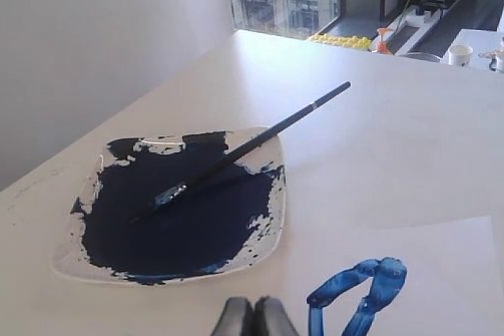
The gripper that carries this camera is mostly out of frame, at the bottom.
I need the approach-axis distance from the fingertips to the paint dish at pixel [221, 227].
36.8 centimetres

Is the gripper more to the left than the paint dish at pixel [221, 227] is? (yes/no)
no

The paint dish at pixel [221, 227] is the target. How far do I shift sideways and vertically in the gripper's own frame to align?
left: 2.7 centimetres, down: 13.1 centimetres

